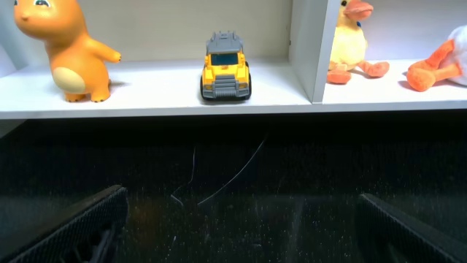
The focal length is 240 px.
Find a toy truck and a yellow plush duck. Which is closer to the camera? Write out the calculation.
Toy truck: pixel (226, 77), depth: about 27.4 cm
Yellow plush duck: pixel (349, 44), depth: about 32.8 cm
Compare the depths: 27.4 < 32.8
Closer: toy truck
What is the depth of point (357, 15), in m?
0.317
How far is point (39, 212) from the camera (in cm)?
28.6
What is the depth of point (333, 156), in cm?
34.6
